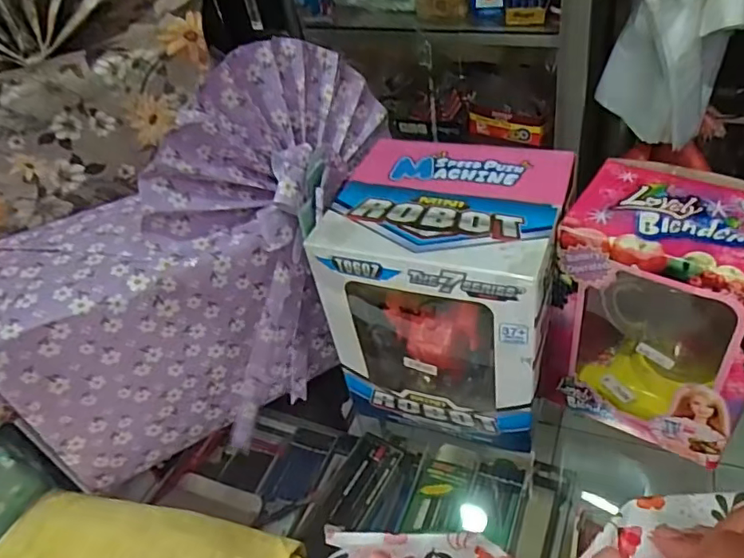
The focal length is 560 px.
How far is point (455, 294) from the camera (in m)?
0.29
